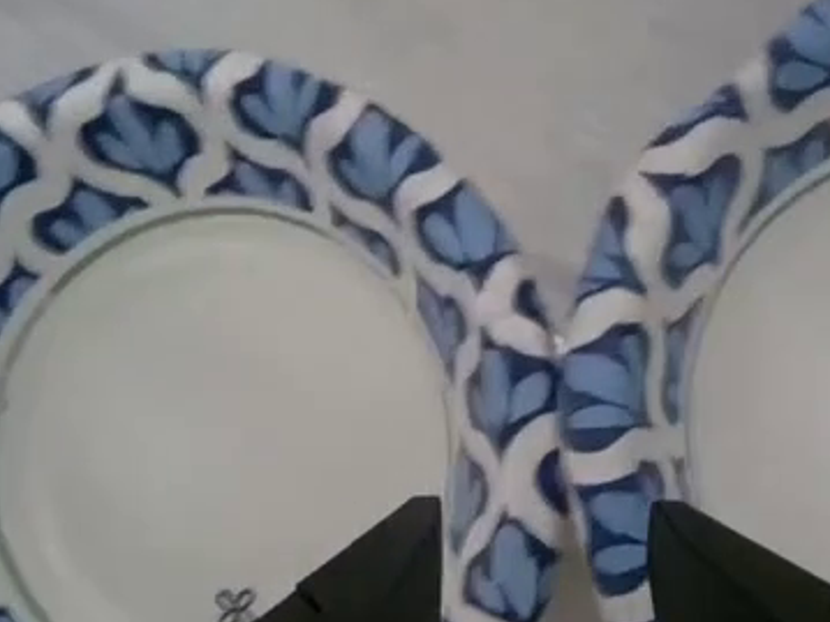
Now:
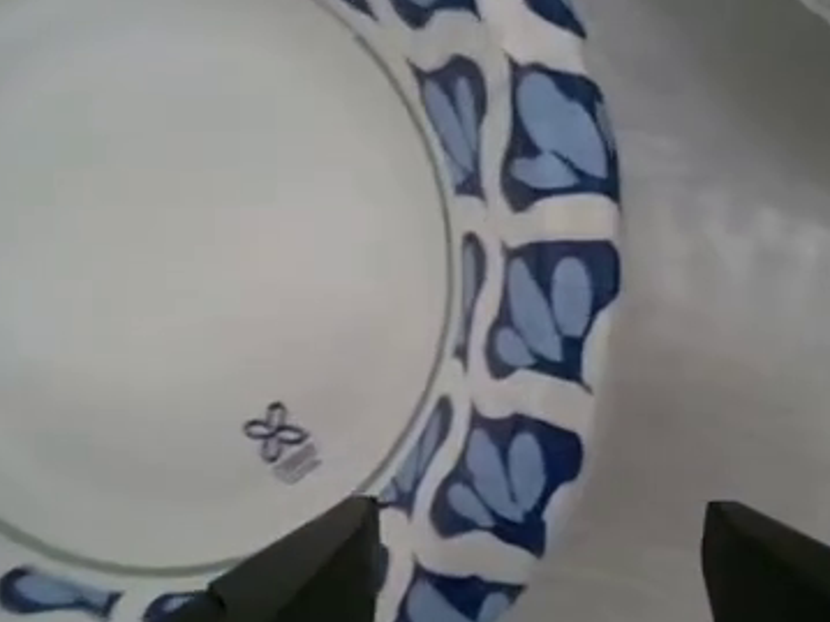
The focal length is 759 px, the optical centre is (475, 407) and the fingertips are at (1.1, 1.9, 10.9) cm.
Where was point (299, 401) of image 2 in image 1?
[263, 603]
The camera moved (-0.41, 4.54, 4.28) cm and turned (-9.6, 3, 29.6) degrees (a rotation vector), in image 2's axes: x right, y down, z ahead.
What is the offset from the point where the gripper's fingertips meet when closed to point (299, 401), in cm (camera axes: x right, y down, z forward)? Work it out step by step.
In image 1: (263, 603)
Lens distortion: small
Without the rotation = (263, 603) rotated by (9.6, -3, -29.6) degrees = (321, 565)
Shift in y = 565 − 401 = 164 px
Pixels from centre = 565 − 407 = 158 px
Depth = (focal length × move down − pixels from centre × move ahead) ÷ shift = (759 × 4.54 − 158 × 4.28) ÷ 164 = (3445.86 − 676.24) ÷ 164 = 2769.62 ÷ 164 = 16.9 cm
Right of the camera = (x − centre x) × depth ÷ focal length = (299 − 475) × 16.9 ÷ 759 = -3.9 cm
Down from the camera = (y − centre y) × depth ÷ focal length = (401 − 407) × 16.9 ÷ 759 = -0.1 cm
Offset = (right, down, depth) − fingertips = (-3.9, -0.1, 16.9) − (1.1, 1.9, 10.9) = (-5.0, -2.0, 6.0) cm
Would the fingertips close on that exact spot? no
